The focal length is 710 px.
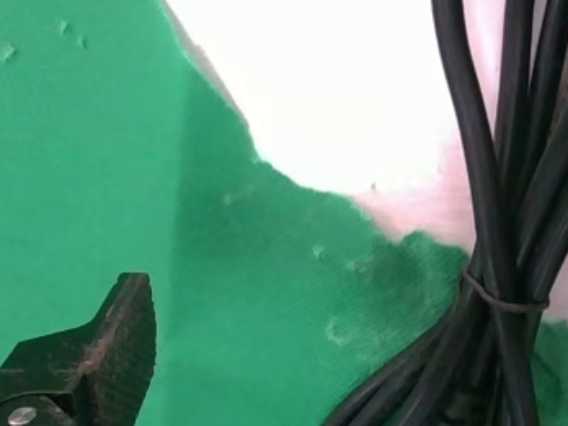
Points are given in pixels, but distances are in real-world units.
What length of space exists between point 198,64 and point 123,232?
0.059 m

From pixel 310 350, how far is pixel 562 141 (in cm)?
9.7

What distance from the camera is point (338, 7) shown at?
18.2cm

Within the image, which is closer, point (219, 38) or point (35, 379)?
point (35, 379)

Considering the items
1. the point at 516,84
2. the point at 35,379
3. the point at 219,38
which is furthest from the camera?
the point at 219,38

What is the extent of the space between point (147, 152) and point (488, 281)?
109 millimetres

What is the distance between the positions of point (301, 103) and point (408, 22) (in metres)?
0.035

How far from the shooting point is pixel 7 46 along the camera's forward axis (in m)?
0.228

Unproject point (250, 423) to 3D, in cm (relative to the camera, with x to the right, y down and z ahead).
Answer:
(-1.0, 6.6, 22.1)

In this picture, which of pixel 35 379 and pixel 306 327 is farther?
pixel 306 327

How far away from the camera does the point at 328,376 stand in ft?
0.677

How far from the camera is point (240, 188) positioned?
205 mm

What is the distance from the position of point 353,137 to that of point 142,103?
65 mm

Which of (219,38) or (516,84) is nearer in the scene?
(516,84)

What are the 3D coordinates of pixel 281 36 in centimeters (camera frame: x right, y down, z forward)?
(0.0, -4.6, 19.0)

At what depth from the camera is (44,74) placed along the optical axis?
224mm

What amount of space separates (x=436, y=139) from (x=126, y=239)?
102 millimetres

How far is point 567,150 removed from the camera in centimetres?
14.6

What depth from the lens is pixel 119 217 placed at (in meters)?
0.224

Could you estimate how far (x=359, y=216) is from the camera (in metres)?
0.192

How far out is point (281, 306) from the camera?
0.208 metres

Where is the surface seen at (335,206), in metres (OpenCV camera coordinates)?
(0.014, -0.002, 0.194)

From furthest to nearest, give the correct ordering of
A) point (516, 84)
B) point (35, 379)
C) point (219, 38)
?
point (219, 38)
point (516, 84)
point (35, 379)
